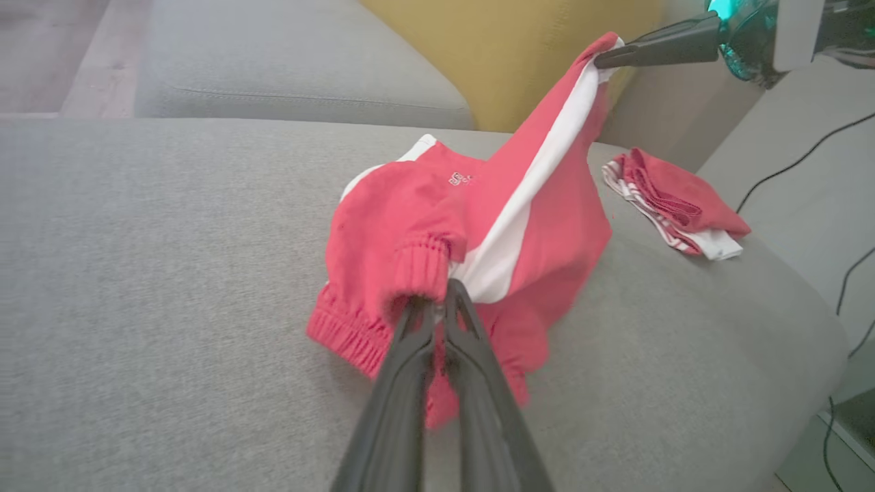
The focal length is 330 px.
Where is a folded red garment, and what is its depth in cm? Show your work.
Location: (673, 206)
Opposite edges: (626, 153), (731, 257)
Apparent span = sqrt((731 - 626)^2 + (257 - 153)^2) = 148 px
Actual span ≈ 18.2 cm
Distance from the camera = focal length * actual span / apparent span = 330 * 18.2 / 148 = 40.6 cm
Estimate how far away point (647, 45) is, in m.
0.23
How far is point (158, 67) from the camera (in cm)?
44.3
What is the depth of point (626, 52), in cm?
23.9
